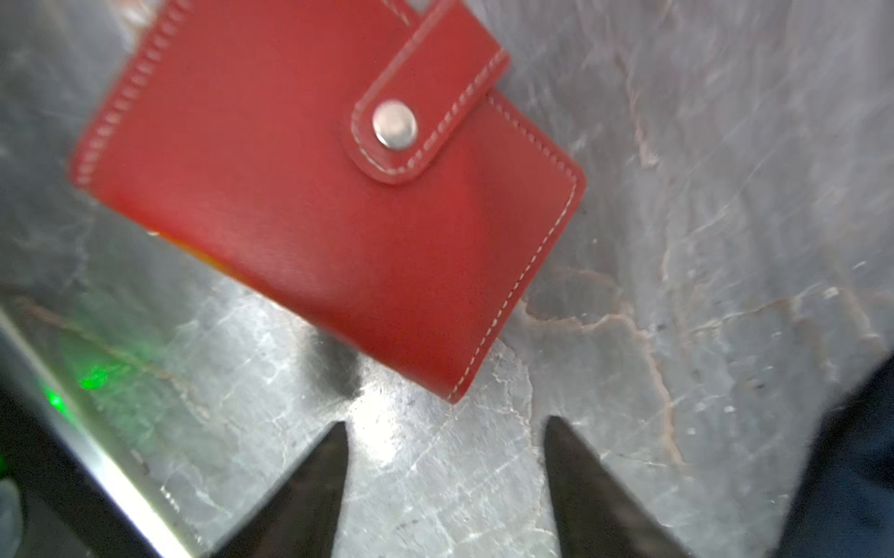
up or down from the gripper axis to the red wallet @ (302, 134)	up
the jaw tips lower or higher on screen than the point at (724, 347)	lower
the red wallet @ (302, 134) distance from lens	7.6 cm
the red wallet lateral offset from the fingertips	left by 3.4 cm
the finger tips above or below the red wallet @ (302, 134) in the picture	below
